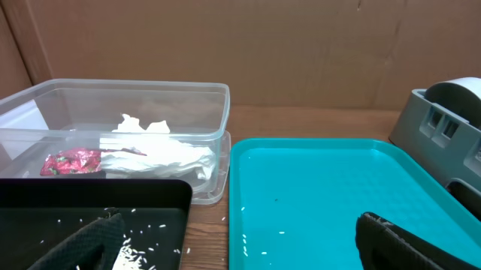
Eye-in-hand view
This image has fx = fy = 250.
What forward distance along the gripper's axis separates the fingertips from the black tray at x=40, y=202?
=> 6.3 inches
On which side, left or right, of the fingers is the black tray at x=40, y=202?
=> Left
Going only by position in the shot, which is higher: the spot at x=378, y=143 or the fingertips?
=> The spot at x=378, y=143
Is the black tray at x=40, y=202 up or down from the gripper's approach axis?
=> Down
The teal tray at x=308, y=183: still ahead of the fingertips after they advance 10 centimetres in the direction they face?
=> Yes
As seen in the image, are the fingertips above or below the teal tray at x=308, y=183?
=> Below
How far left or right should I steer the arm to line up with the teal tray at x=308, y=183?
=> Right: 3.9 inches
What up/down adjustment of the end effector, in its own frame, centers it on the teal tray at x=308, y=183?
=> Down: 5.9 inches
